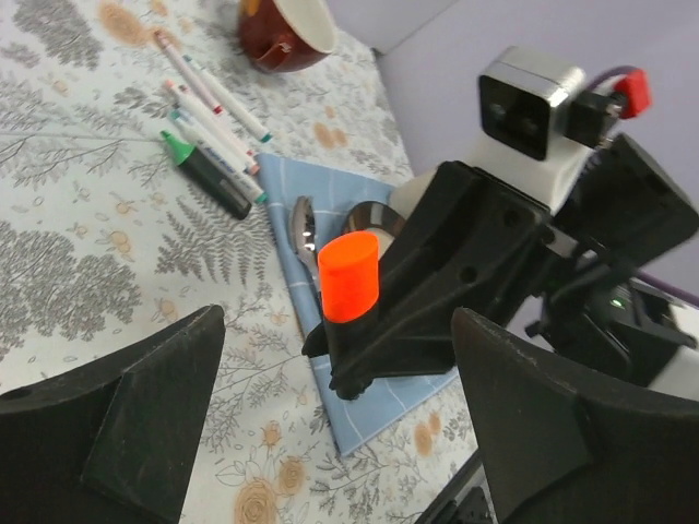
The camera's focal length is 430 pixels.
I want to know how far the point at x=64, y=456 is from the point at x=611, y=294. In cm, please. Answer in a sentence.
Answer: The direct distance between the point at x=64, y=456 and the point at x=611, y=294 works out to 30.1 centimetres.
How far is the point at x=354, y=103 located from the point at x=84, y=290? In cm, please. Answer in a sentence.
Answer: The distance from the point at x=354, y=103 to the point at x=84, y=290 is 51.4 centimetres.
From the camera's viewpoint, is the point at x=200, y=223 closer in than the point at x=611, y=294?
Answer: No
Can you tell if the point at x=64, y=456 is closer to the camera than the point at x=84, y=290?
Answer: Yes
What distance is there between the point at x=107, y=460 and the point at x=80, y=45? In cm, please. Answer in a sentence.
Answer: Taking depth into account, the point at x=107, y=460 and the point at x=80, y=45 are 35.9 centimetres apart.
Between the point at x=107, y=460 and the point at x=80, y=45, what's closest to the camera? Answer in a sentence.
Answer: Comparing the point at x=107, y=460 and the point at x=80, y=45, the smaller distance from the camera belongs to the point at x=107, y=460.
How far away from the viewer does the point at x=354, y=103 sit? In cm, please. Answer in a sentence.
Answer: The point at x=354, y=103 lies at roughly 66.8 centimetres from the camera.
